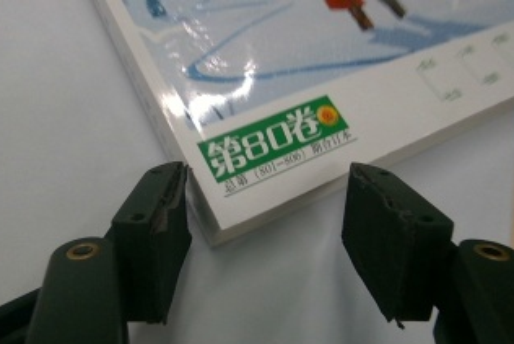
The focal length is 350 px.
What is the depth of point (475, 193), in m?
0.141
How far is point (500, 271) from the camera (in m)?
0.064
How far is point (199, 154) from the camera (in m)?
0.098
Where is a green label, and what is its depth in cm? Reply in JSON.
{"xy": [244, 149], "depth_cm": 10.1}
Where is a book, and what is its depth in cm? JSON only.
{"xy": [293, 87], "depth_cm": 11.4}
